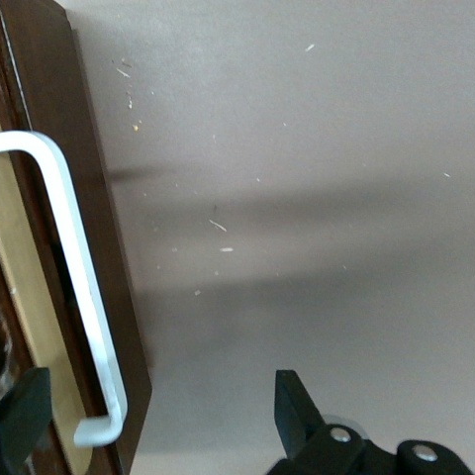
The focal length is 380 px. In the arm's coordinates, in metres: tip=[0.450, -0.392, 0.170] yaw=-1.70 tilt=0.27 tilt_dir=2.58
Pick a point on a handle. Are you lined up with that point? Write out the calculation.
Handle: pixel (101, 430)
Where the gripper would land: (193, 246)
Offset right in the picture ≈ -0.037 m
Offset up in the picture ≈ -0.050 m
Picture right, in the arm's axes = (cos(yaw), sin(yaw)) = (cos(-1.70), sin(-1.70)) = (-0.129, -0.992)
Picture up, in the arm's axes = (-sin(yaw), cos(yaw)) = (0.992, -0.129)
Move = offset right * picture right + offset up * picture up = -0.037 * (-0.129, -0.992) + (-0.050) * (0.992, -0.129) = (-0.045, 0.043) m
Goal = tip + move = (0.450, -0.392) + (-0.045, 0.043) = (0.405, -0.349) m
Distance to move = sqrt((-0.045)^2 + 0.043^2) = 0.062 m
Lined up (within 0.02 m)? 0.062 >= 0.02, so no
